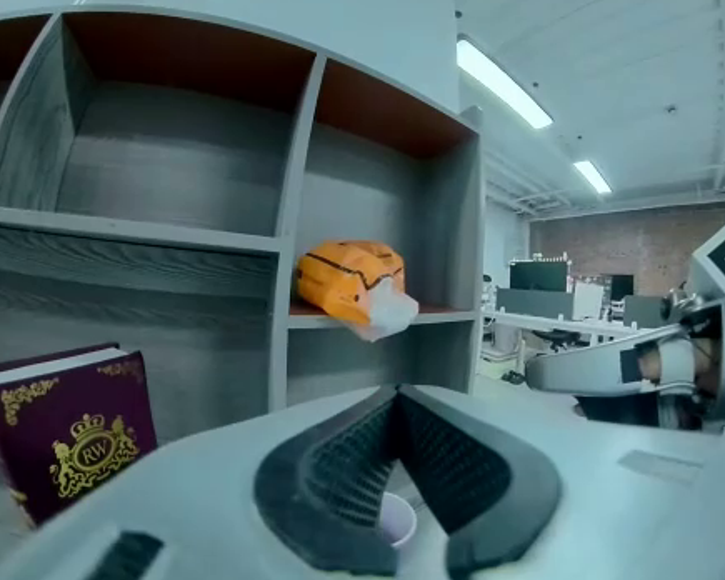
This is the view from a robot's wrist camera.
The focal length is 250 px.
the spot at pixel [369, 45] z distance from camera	35cm
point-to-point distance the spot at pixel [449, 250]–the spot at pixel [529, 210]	502cm
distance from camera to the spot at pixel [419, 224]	43cm
